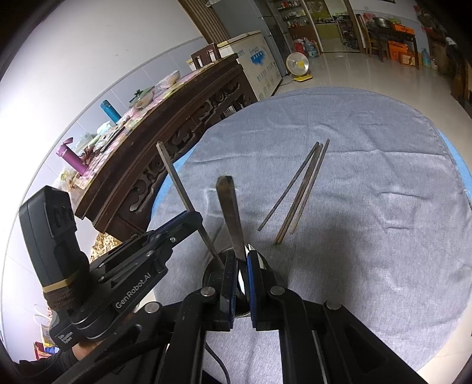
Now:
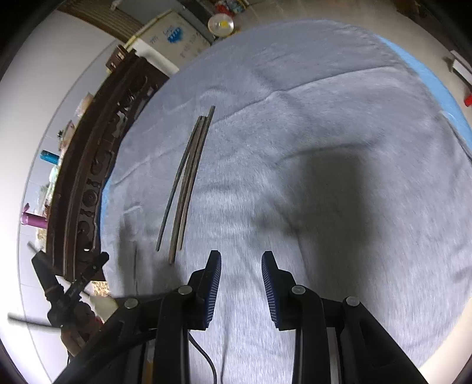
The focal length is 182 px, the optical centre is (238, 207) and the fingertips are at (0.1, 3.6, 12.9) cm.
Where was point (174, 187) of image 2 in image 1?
[289, 185]
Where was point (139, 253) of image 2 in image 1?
[224, 229]
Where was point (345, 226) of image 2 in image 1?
[411, 238]
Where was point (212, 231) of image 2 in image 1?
[328, 225]
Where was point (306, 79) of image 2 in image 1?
[395, 149]
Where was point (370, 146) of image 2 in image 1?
[426, 200]
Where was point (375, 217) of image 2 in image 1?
[425, 237]
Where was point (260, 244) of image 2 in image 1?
[364, 240]
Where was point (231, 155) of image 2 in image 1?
[346, 179]
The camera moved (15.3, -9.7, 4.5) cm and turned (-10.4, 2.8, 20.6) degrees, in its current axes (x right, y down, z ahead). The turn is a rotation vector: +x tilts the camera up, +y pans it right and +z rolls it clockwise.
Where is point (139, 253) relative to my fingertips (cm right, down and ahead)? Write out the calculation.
Same point in image 1: (224, 229)
Lens distortion: too large to triangulate
Depth by eye: about 29.9 cm
Right of the camera: about -18.9 cm
Down from the camera: about 8.6 cm
Offset = (right, down, depth) - fingertips = (-18.9, 8.6, 29.9) - (0.1, 3.6, 12.9) = (-19.0, 5.0, 17.0) cm
Would closing now pinch that exact spot? no
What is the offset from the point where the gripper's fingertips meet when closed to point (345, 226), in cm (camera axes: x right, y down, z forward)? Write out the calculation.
Same point in image 1: (411, 238)
Lens distortion: too large to triangulate
Depth by eye: about 14.3 cm
Right of the camera: about 9.6 cm
Down from the camera: about 1.7 cm
Offset = (right, down, depth) - fingertips = (9.6, 1.7, 14.3) - (0.1, 3.6, 12.9) = (9.5, -1.9, 1.4) cm
Would closing now pinch that exact spot? no
